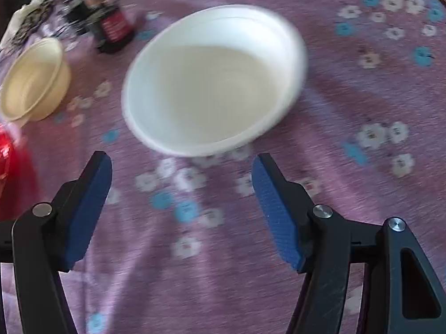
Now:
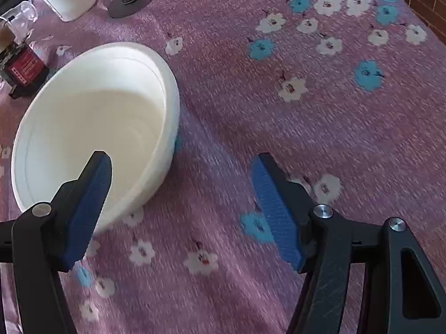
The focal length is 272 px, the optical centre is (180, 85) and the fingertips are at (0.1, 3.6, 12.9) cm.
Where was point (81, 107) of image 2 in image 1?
[191, 59]
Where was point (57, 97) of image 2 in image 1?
[169, 48]
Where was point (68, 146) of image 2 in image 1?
[176, 92]
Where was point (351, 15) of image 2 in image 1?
[409, 12]
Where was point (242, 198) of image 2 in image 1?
[339, 133]
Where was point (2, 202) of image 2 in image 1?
[80, 147]
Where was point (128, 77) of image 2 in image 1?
[243, 36]
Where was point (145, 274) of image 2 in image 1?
[254, 201]
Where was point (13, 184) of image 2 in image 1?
[126, 119]
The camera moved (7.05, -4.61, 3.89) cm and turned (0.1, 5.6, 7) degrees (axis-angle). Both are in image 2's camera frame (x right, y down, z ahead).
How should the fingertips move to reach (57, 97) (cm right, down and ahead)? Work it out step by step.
Same point in image 1: (169, 48)
Lens distortion: too large to triangulate
Depth: about 22.3 cm
Right of the camera: about -10.9 cm
Down from the camera: about 1.0 cm
From the fingertips = (right, down, depth) - fingertips = (-10.9, 1.0, 22.3) - (0.1, 3.6, 12.9) = (-11.0, -2.6, 9.4) cm
Between the fingers? no
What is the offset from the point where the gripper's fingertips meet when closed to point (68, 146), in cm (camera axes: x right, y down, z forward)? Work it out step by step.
Same point in image 1: (176, 92)
Lens distortion: too large to triangulate
Depth: about 22.1 cm
Right of the camera: about -9.8 cm
Down from the camera: about 5.4 cm
From the fingertips = (right, down, depth) - fingertips = (-9.8, 5.4, 22.1) - (0.1, 3.6, 12.9) = (-9.9, 1.8, 9.2) cm
Between the fingers? no
